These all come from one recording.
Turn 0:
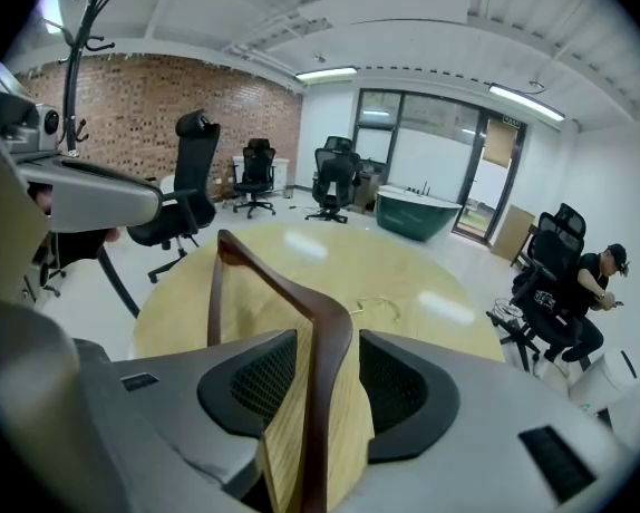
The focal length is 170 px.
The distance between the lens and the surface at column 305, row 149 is 6.9 m.
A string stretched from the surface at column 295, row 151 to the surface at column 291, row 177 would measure 1.2 m.
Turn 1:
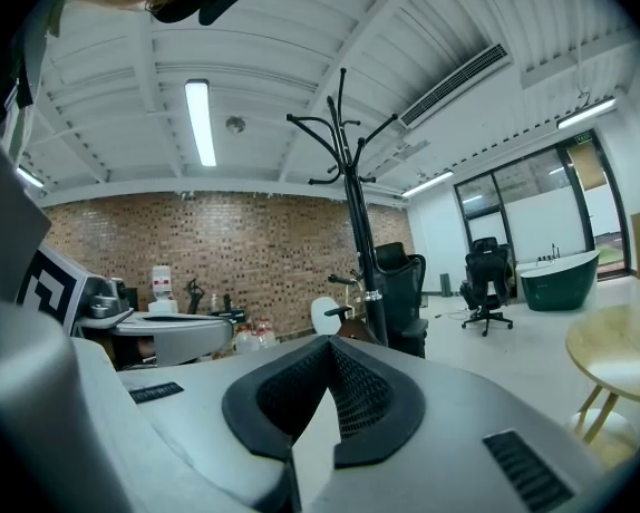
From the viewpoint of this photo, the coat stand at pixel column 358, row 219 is 0.8 m away.
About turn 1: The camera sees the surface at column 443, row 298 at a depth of 6.1 m.
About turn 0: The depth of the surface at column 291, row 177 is 7.5 m.
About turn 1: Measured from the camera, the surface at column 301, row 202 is 5.4 m away.
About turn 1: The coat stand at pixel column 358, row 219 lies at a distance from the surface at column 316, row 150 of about 4.5 m.
